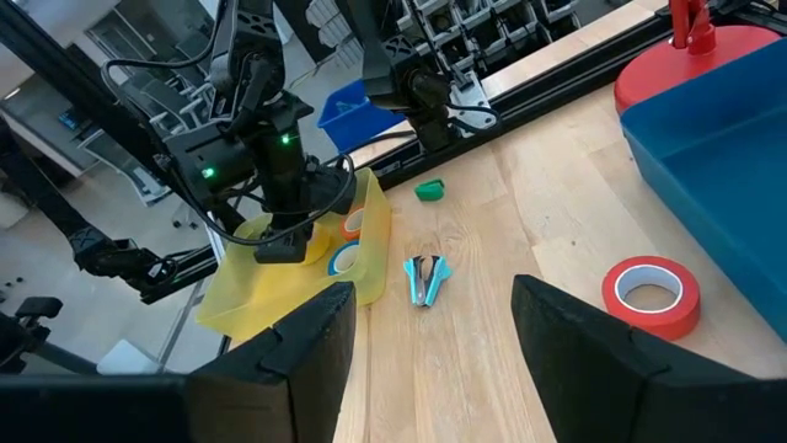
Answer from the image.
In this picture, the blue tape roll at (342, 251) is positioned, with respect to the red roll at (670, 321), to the left.
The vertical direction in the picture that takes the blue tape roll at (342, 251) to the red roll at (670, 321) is down.
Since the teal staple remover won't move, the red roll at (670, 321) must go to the left in the image to meet it.
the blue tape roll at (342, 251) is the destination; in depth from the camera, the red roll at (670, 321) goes farther
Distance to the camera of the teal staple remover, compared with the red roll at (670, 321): farther.
